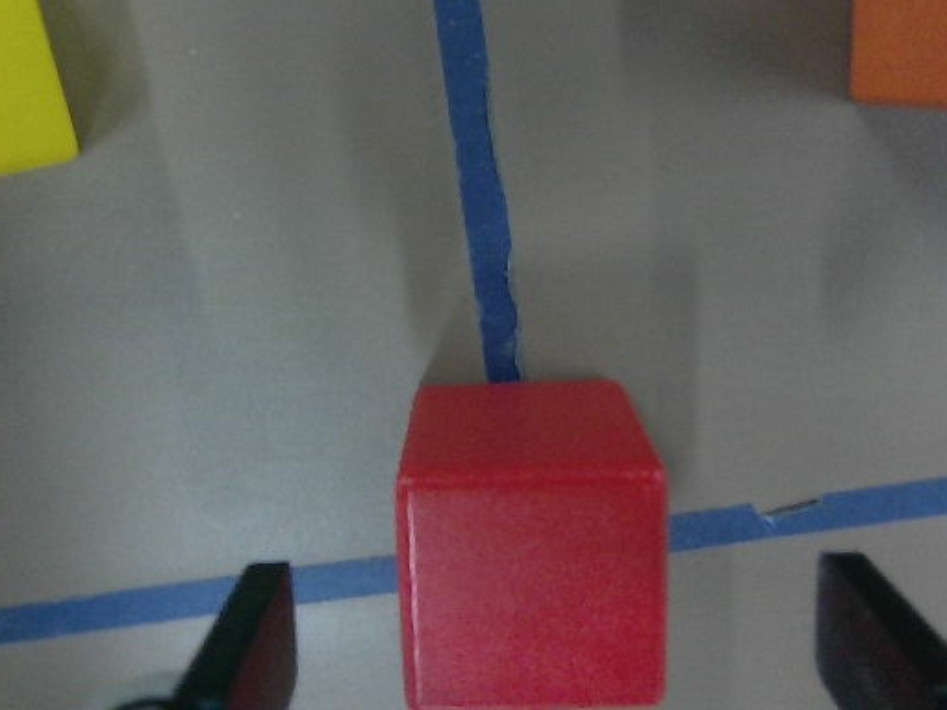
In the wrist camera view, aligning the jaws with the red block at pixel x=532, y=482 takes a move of 0.3 cm left and 1.8 cm up.
